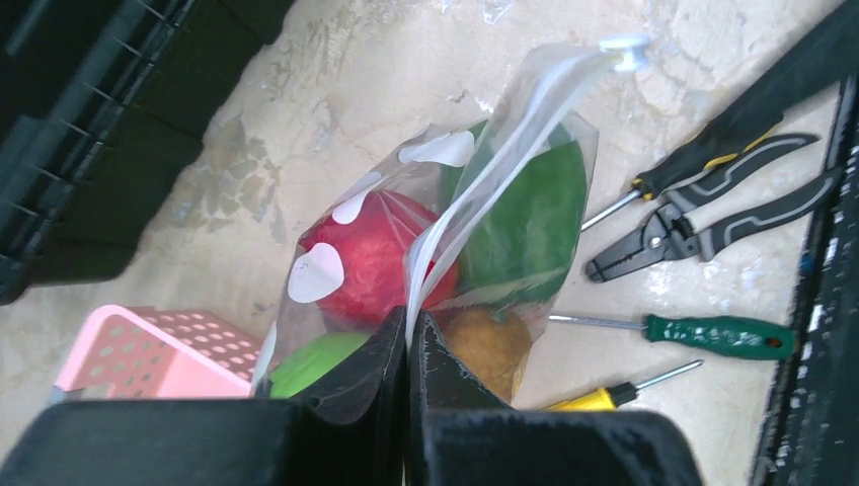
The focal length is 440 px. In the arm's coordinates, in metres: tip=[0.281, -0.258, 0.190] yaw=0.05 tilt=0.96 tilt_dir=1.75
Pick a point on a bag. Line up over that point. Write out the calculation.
Bag: at (446, 238)
Spot straight below the gripper: (467, 303)
Offset right in the picture ≈ 0.014 m, after correcting for the viewing angle (in raw pixels, the point is left of the landing spot)
Offset up in the picture ≈ 0.024 m
Picture right, in the arm's axes = (cos(yaw), sin(yaw)) = (cos(0.05), sin(0.05)) = (0.999, 0.050)
Picture up, in the arm's axes = (-sin(yaw), cos(yaw)) = (-0.050, 0.999)
Move = offset right * picture right + offset up * picture up = 0.014 * (0.999, 0.050) + 0.024 * (-0.050, 0.999) = (0.013, 0.025) m
Goal = tip + move = (0.281, -0.258) + (0.013, 0.025) = (0.294, -0.233) m
Length of the move = sqrt(0.013^2 + 0.025^2) = 0.028 m
Already lined up (within 0.02 m)? 0.028 >= 0.02, so no
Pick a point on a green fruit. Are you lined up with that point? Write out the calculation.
Green fruit: at (323, 353)
Spot straight below the gripper: (467, 303)
Offset right in the picture ≈ -0.032 m
Offset up in the picture ≈ -0.012 m
Picture right, in the arm's axes = (cos(yaw), sin(yaw)) = (cos(0.05), sin(0.05)) = (0.999, 0.050)
Picture up, in the arm's axes = (-sin(yaw), cos(yaw)) = (-0.050, 0.999)
Move = offset right * picture right + offset up * picture up = -0.032 * (0.999, 0.050) + (-0.012) * (-0.050, 0.999) = (-0.031, -0.014) m
Goal = tip + move = (0.281, -0.258) + (-0.031, -0.014) = (0.250, -0.272) m
Length of the move = sqrt((-0.031)^2 + (-0.014)^2) = 0.034 m
Lined up (within 0.02 m)? 0.034 >= 0.02, so no
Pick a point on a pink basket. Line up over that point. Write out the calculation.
Pink basket: at (150, 353)
Spot straight below the gripper: (467, 303)
Offset right in the picture ≈ -0.235 m
Offset up in the picture ≈ -0.039 m
Picture right, in the arm's axes = (cos(yaw), sin(yaw)) = (cos(0.05), sin(0.05)) = (0.999, 0.050)
Picture up, in the arm's axes = (-sin(yaw), cos(yaw)) = (-0.050, 0.999)
Move = offset right * picture right + offset up * picture up = -0.235 * (0.999, 0.050) + (-0.039) * (-0.050, 0.999) = (-0.233, -0.051) m
Goal = tip + move = (0.281, -0.258) + (-0.233, -0.051) = (0.048, -0.309) m
Length of the move = sqrt((-0.233)^2 + (-0.051)^2) = 0.239 m
Already lined up (within 0.02 m)? 0.239 >= 0.02, so no
